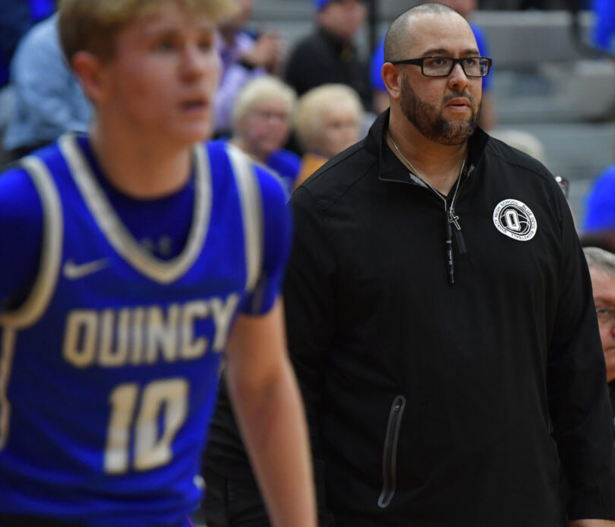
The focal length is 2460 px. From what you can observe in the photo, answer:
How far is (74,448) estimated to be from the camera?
3.26 metres

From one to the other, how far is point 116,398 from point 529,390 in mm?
2027

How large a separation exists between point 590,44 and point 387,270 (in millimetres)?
12676

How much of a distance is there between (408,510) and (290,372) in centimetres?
144

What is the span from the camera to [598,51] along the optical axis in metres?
17.0

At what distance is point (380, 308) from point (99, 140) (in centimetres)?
183

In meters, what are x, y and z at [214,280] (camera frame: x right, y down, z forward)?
(-0.13, 0.02, 3.33)

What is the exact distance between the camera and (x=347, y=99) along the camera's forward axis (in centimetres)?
1135

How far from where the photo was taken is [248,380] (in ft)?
11.8

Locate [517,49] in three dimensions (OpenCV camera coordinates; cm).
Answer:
(154, -158, 1802)

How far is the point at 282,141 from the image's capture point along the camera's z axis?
11.6 m

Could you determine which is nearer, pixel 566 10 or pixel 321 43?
pixel 321 43

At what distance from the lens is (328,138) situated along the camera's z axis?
11.2m

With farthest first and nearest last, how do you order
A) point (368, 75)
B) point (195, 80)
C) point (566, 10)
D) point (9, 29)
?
point (566, 10) > point (368, 75) > point (9, 29) > point (195, 80)

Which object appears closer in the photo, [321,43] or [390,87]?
[390,87]

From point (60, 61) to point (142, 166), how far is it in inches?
299

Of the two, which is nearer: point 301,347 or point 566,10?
point 301,347

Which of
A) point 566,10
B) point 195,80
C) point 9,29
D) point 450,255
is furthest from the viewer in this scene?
point 566,10

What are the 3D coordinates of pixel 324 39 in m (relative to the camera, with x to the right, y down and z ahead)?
(0.09, -1.24, 13.53)

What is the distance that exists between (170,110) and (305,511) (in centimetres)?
74

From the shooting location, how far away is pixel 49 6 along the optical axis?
12.4 metres

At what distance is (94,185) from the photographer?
321 centimetres

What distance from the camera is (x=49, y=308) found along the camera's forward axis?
316 cm
